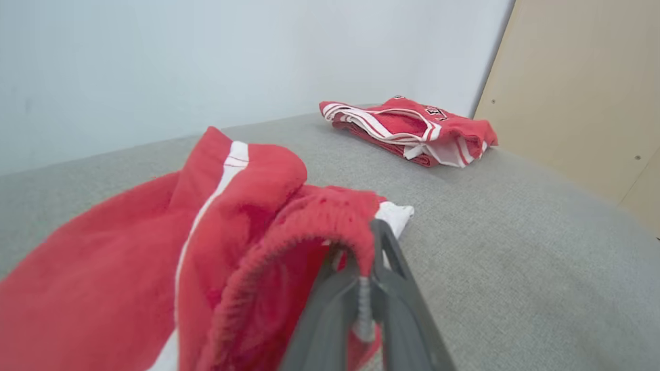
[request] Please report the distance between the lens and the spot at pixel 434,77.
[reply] About 39.6 inches.
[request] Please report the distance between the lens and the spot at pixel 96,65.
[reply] About 17.6 inches.
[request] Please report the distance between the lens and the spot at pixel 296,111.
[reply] About 27.7 inches.
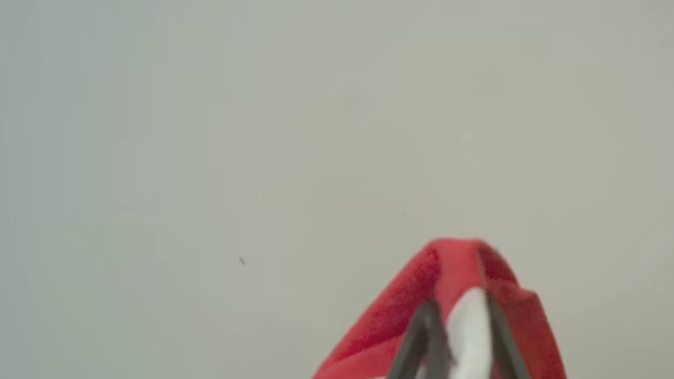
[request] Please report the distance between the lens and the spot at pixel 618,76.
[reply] About 13.9 inches.
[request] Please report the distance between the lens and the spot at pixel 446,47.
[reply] About 15.5 inches.
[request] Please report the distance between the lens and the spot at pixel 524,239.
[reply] About 15.3 inches.
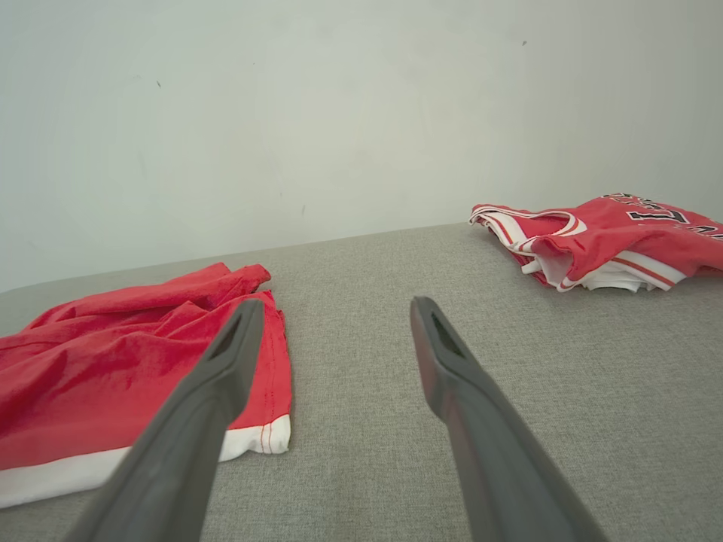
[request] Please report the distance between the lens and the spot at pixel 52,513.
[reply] About 7.8 inches.
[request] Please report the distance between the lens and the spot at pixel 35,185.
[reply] About 27.1 inches.
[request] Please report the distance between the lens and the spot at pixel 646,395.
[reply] About 8.5 inches.
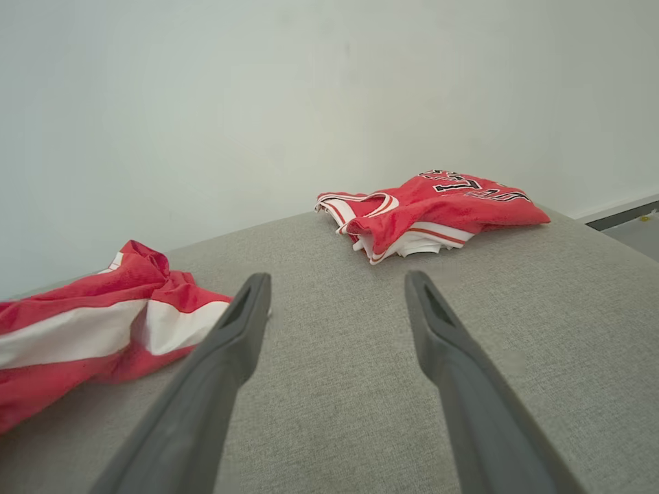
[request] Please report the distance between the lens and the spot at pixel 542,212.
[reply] About 13.4 inches.
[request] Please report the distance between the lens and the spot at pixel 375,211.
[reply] About 13.0 inches.
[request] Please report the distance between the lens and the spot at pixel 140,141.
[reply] About 23.7 inches.
